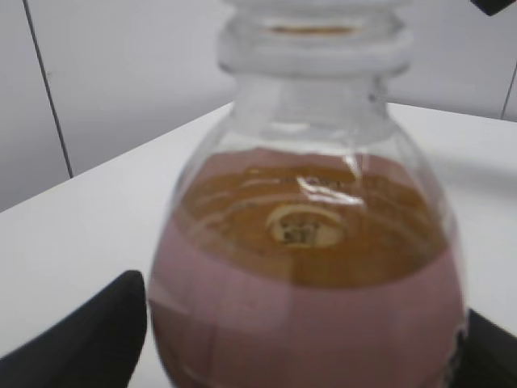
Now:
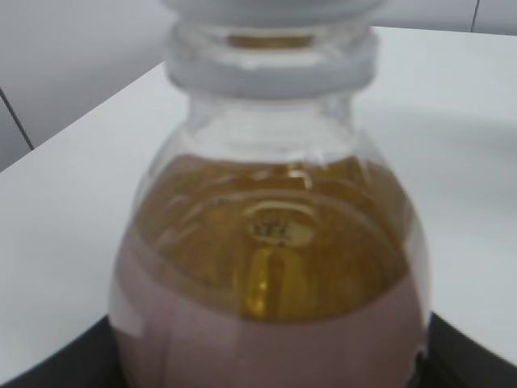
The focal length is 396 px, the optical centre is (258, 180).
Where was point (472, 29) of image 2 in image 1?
[502, 117]
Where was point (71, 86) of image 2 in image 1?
[117, 125]
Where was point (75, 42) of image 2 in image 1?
[129, 87]
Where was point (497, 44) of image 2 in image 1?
out of view
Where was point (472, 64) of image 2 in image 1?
[501, 149]
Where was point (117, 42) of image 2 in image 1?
[166, 92]
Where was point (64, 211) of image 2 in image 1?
[96, 233]
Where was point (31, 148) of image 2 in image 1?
[69, 176]
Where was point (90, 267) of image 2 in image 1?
hidden
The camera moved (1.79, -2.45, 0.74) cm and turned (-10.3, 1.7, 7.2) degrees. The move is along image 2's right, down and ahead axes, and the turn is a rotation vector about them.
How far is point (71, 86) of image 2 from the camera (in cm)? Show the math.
Same point in image 1: (117, 125)
Lens distortion: small
Corrected for the turn = (117, 125) rotated by (10.3, -1.7, -7.2) degrees = (87, 69)
Disparity in y = 69 − 86 = -17 px
Pixels from centre = 69 − 180 = -111 px
Depth = (focal length × move down − pixels from centre × move ahead) / disparity = (396 × (-2.45) − (-111) × 0.74) / (-17) = (-970.2 − (-82.14)) / (-17) = -888.06 / (-17) = 52.2 cm
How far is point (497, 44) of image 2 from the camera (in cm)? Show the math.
Same point in image 1: out of view, so can't triangulate
Depth by eye ≈ 50.6 cm
